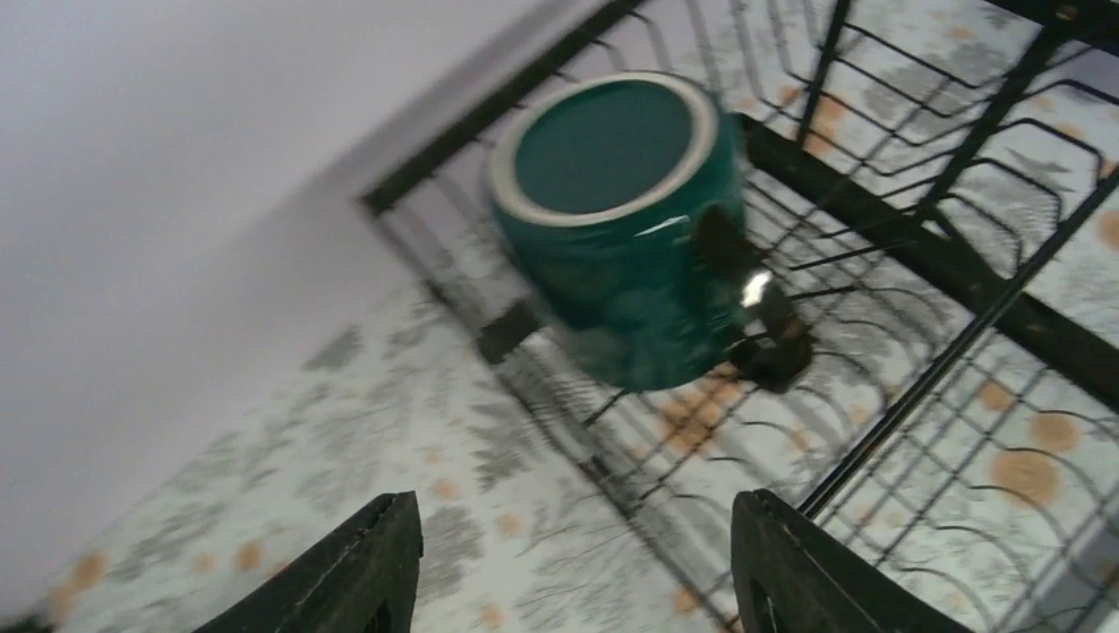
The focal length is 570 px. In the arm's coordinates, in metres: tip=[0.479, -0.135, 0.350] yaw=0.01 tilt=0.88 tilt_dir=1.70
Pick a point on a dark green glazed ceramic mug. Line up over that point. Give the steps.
Dark green glazed ceramic mug: at (611, 168)
Spot straight below the gripper: (646, 563)
Error right in the picture ≈ 0.007 m (as if seen from straight overhead; perspective puts the point's pixel left of the landing spot)
Error up in the picture ≈ 0.103 m
Picture right, in the arm's axes = (cos(yaw), sin(yaw)) = (cos(0.01), sin(0.01)) = (1.000, 0.010)
Picture up, in the arm's axes = (-sin(yaw), cos(yaw)) = (-0.010, 1.000)
Move = error right · picture right + error up · picture up = 0.007 · (1.000, 0.010) + 0.103 · (-0.010, 1.000) = (0.006, 0.103) m
New position = tip + move = (0.479, -0.135) + (0.006, 0.103) = (0.485, -0.032) m
Distance to move = √(0.006² + 0.103²) = 0.103 m
Lined up before moving (within 0.02 m)? 0.103 ≥ 0.02, so no
